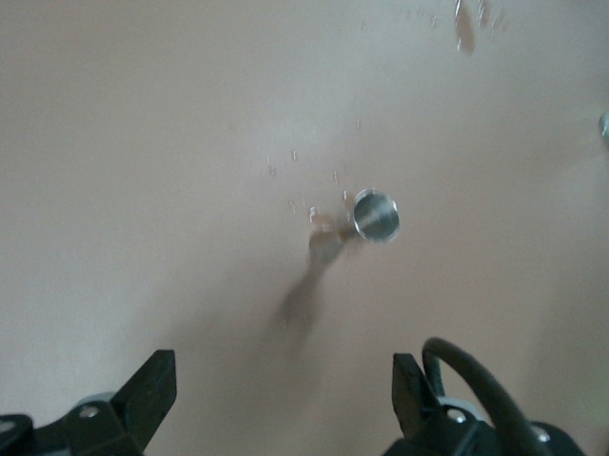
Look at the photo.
**Depth of pixel <577, 345> from the viewer? Round it. Tell me briefly.**
Close to 21 inches.

**At what distance from the camera does pixel <581, 212> appear? Round it. Tell me briefly.**
Maybe 25 inches.

**So how far away from us is pixel <44, 390> in this picture? Round it. Tell me briefly.**
Depth: 12 inches.

**Range to pixel <102, 178>? Round it. Tell me briefly.**
Estimated at 15 inches.

**Depth estimate for pixel <519, 223>, please. Round it. Answer in a sentence.**
The camera is 22 inches from pixel <519, 223>.

**Is it pixel <309, 422> or pixel <339, 142> that's farther from the camera? Answer in a sentence.**
Pixel <339, 142>, it's more distant.

